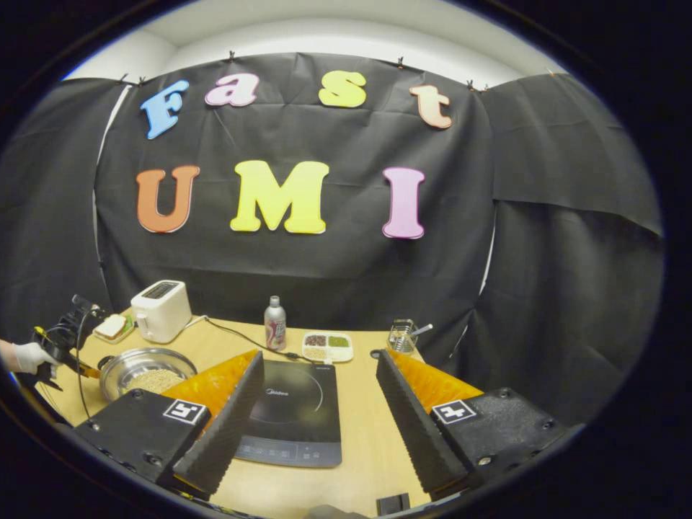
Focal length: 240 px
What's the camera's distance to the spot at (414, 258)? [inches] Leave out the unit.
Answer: 35.1
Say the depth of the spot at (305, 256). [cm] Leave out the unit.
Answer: 85.4
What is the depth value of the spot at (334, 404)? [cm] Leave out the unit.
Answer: 40.4
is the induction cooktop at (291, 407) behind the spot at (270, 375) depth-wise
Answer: No
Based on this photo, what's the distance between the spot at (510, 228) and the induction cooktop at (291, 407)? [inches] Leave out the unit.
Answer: 40.2
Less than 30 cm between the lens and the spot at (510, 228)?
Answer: No
